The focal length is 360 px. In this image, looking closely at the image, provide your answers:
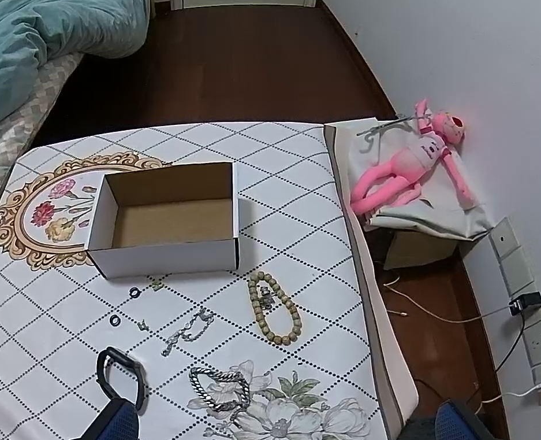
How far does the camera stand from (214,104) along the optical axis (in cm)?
135.2

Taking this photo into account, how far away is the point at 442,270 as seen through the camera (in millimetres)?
951

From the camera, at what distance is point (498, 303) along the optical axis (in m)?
0.73

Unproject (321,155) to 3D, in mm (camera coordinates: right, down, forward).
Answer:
(81, -107, 569)

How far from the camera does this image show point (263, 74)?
4.933ft

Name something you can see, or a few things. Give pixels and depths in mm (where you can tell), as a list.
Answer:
- patterned table (59,323): 380 mm
- black wristband (121,373): 350 mm
- wooden bead bracelet (276,309)
- power strip (530,311): 611 mm
- thin silver chain (187,332)
- silver chain bracelet (219,389)

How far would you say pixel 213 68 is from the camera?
1518 mm

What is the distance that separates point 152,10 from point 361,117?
1465 mm

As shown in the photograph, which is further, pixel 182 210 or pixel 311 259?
pixel 182 210

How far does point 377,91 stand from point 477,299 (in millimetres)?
968

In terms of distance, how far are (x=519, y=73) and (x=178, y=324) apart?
2.733ft

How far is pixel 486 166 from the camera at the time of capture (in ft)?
2.54

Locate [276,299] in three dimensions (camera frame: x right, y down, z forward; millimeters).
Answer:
(7, 94, 417)

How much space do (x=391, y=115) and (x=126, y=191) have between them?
1.13 metres

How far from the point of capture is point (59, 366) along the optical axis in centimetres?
34.7

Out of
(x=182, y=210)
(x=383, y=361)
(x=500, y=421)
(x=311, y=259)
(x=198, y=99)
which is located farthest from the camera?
(x=198, y=99)

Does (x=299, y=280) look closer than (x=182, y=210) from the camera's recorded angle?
Yes

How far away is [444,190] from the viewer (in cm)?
87.4
